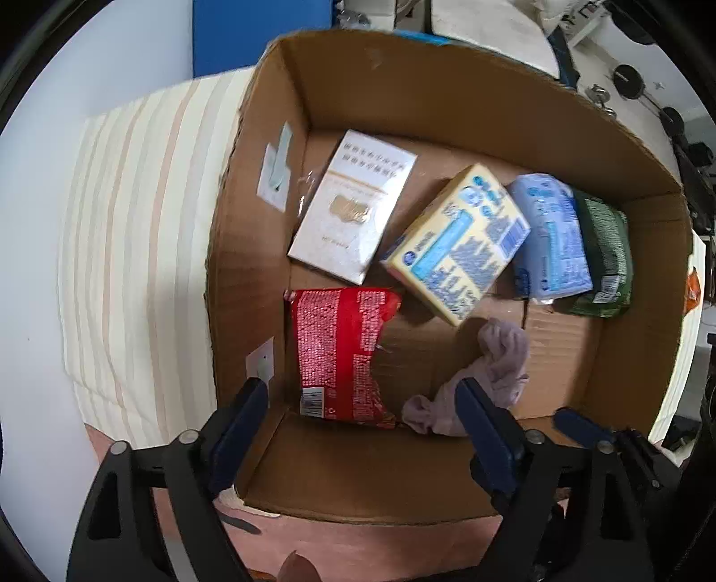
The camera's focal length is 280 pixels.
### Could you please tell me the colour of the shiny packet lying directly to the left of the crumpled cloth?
The packet is red.

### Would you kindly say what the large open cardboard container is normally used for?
Storing or carrying items

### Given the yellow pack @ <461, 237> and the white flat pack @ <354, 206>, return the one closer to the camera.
The yellow pack.

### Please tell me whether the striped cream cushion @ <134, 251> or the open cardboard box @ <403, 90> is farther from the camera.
The striped cream cushion.

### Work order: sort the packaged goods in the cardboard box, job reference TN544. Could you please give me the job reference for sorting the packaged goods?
TN544

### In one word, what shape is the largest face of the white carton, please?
Rectangular

